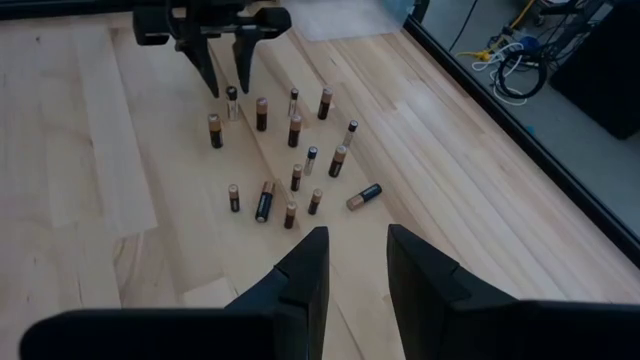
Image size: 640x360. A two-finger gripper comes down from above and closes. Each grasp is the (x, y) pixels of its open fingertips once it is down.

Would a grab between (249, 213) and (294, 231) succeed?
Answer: No

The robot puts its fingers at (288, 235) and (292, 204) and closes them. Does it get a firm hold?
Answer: Yes

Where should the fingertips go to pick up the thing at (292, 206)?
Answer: [[275, 215], [302, 223]]

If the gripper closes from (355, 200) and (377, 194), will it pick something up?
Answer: No

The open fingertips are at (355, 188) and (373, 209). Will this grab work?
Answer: Yes

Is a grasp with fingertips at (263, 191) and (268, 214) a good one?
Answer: No

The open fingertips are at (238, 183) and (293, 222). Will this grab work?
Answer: No

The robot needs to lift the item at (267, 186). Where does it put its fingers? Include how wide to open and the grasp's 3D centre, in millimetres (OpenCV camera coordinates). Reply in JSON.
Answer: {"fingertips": [[253, 233], [275, 175]], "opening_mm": 81, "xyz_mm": [-65, 23, 373]}

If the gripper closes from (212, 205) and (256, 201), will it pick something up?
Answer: Yes

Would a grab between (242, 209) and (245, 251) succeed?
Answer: No

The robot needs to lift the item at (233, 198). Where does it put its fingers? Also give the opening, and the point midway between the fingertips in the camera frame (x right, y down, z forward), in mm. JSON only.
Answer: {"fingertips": [[220, 204], [249, 203]], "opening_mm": 31, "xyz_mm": [-97, 23, 360]}

